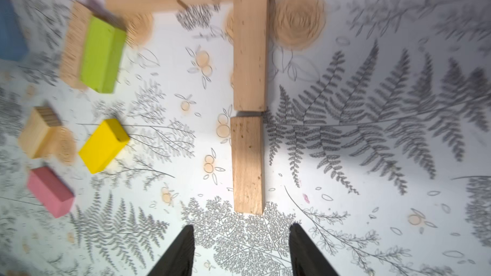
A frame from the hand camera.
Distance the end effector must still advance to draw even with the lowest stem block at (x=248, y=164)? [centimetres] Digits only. 5.6
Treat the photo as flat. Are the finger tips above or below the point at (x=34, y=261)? above
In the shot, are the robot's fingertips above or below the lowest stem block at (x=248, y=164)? below
